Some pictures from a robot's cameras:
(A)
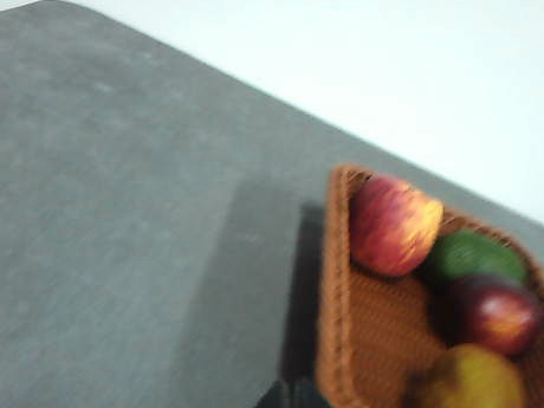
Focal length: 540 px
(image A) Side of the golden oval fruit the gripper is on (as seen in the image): left
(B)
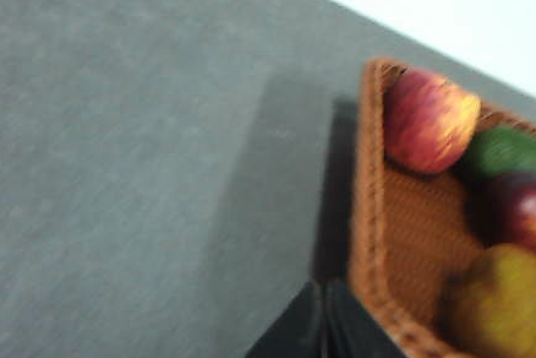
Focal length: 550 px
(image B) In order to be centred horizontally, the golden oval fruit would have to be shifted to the left.
